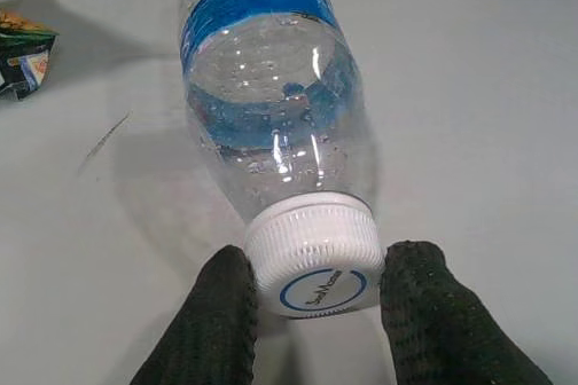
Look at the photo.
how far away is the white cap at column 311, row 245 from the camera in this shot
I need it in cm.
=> The white cap at column 311, row 245 sits about 9.0 centimeters away.
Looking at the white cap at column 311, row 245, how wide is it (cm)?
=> roughly 2.7 centimeters
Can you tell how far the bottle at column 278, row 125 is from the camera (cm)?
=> Roughly 11.4 centimeters from the viewpoint.
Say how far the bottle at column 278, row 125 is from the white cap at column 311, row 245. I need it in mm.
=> The distance is about 38 millimeters.
